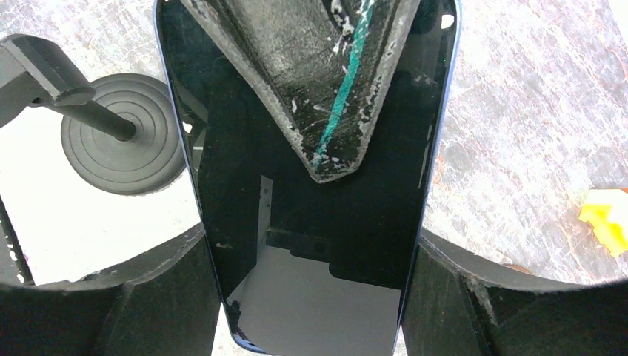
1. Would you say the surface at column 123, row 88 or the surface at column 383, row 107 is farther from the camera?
surface at column 123, row 88
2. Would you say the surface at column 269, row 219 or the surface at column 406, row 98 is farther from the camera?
surface at column 269, row 219
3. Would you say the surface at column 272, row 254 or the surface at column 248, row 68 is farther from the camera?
surface at column 272, row 254
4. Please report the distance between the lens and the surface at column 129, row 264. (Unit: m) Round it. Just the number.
0.09
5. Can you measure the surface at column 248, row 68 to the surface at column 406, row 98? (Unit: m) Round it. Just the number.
0.04
